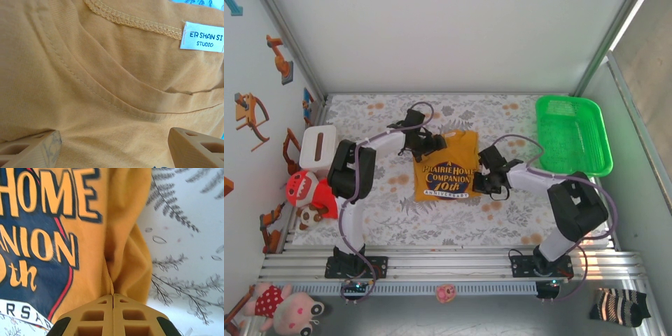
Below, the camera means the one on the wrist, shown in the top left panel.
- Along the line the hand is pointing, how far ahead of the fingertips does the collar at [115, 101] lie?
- 0.018 meters
